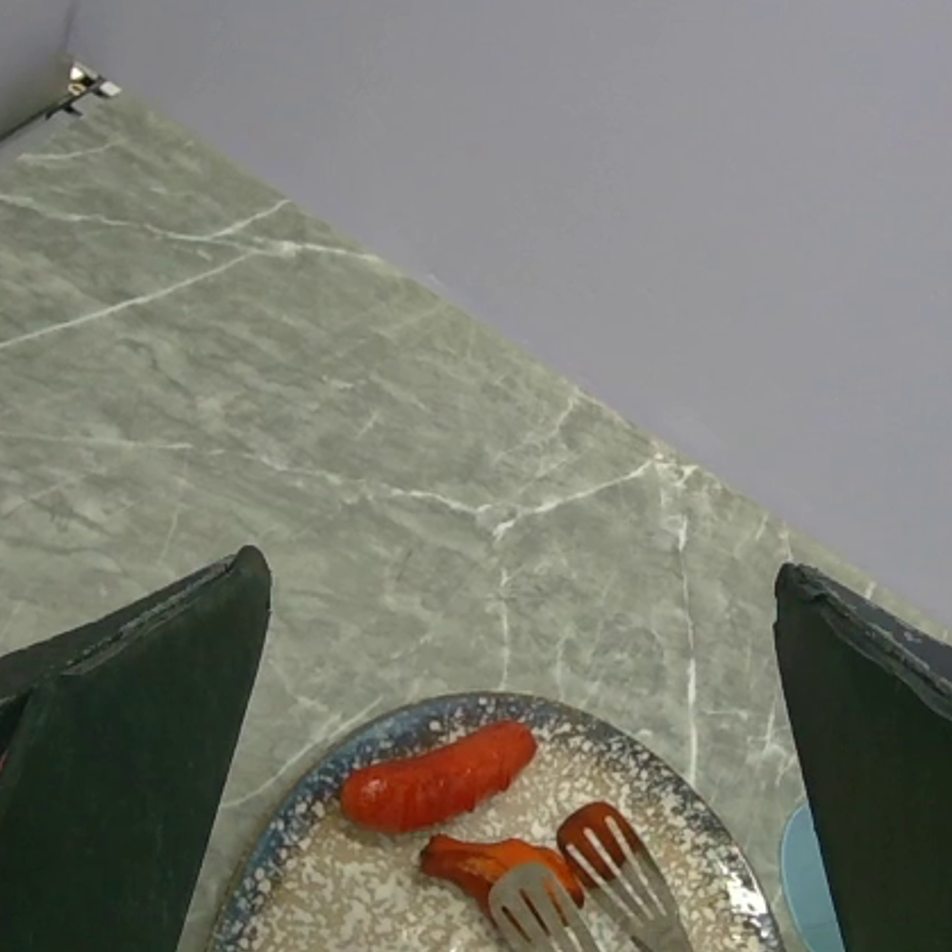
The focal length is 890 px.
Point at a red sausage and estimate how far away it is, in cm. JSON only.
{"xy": [416, 791], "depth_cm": 35.2}
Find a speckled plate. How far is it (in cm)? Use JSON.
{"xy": [332, 923], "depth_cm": 33.2}
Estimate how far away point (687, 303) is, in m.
0.58
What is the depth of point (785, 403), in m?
0.61
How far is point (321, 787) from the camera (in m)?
0.35
